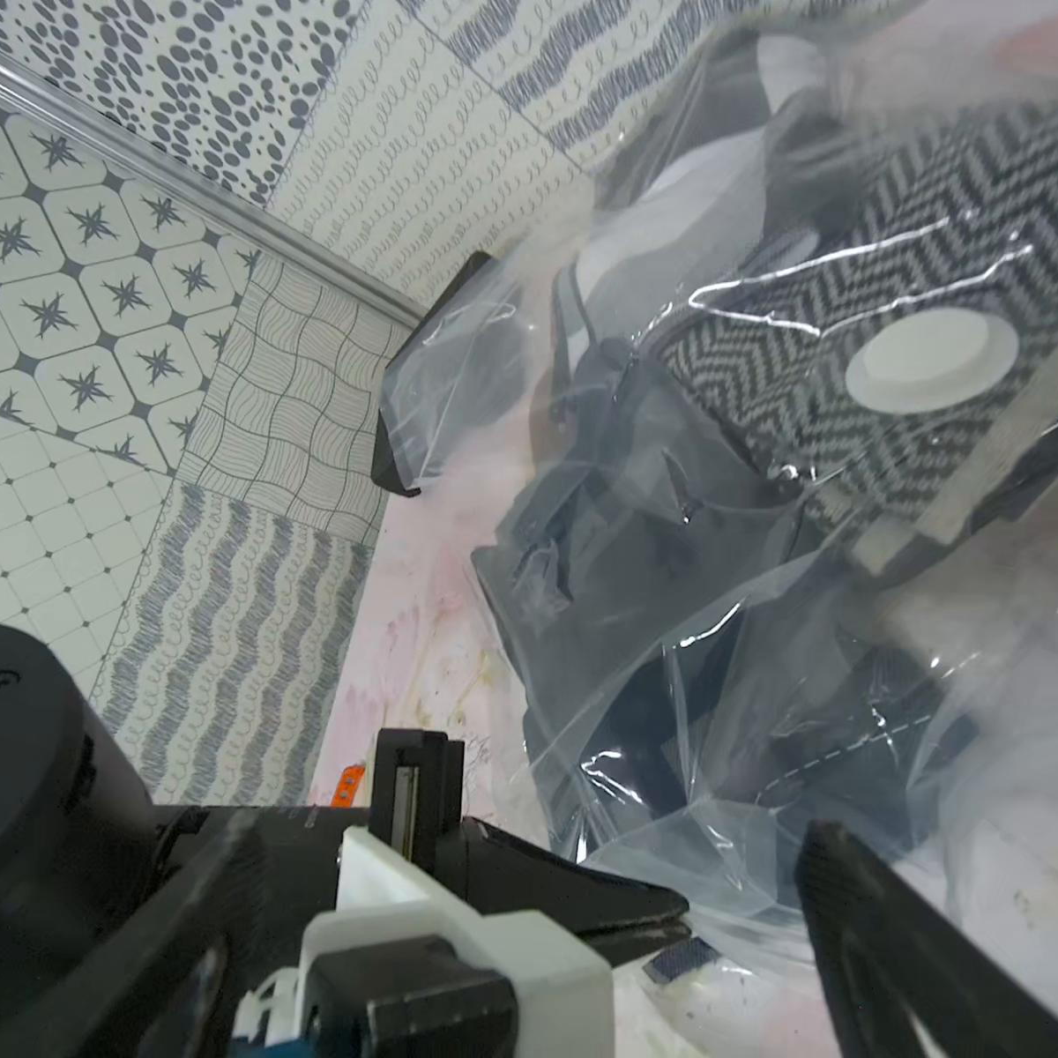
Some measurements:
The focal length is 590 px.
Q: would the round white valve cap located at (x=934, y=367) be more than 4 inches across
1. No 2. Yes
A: 1
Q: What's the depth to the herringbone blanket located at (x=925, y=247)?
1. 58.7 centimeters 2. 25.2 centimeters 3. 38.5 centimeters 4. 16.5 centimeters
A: 2
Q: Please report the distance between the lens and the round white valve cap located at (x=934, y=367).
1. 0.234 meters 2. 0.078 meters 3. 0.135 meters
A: 1
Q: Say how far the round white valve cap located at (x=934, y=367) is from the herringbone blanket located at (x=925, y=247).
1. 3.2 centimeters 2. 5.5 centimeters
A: 2
